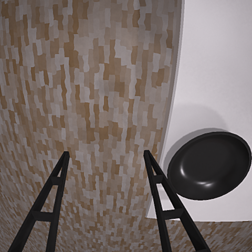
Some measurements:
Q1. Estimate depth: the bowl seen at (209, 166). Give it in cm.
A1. 18.9 centimetres

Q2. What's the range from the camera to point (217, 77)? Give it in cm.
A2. 15.0 centimetres

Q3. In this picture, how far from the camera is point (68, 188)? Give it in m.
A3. 1.340 metres

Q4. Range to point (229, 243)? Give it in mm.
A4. 1530 millimetres

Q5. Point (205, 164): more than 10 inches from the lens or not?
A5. no

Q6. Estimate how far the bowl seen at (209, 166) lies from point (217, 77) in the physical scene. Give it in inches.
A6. 3.6 inches

